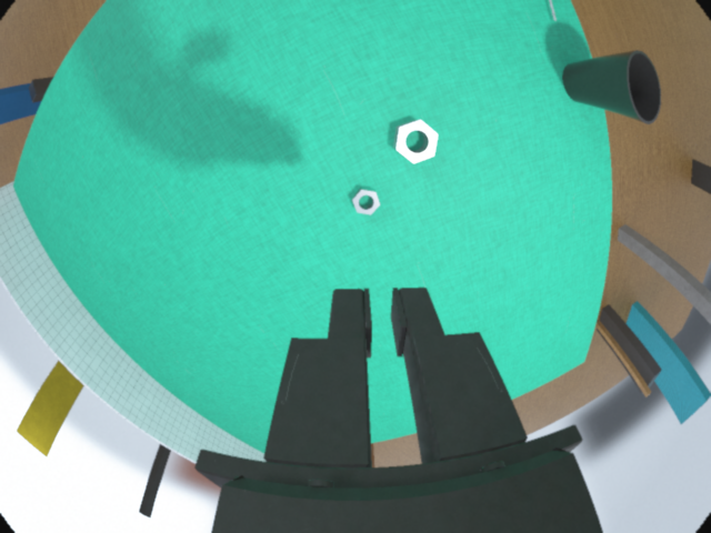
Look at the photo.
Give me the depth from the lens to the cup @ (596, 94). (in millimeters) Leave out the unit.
158
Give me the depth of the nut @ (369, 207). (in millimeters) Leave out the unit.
285
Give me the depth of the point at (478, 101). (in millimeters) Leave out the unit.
228
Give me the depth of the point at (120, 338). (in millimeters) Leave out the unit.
421
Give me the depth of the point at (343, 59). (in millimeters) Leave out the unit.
208
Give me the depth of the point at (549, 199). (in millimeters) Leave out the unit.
283
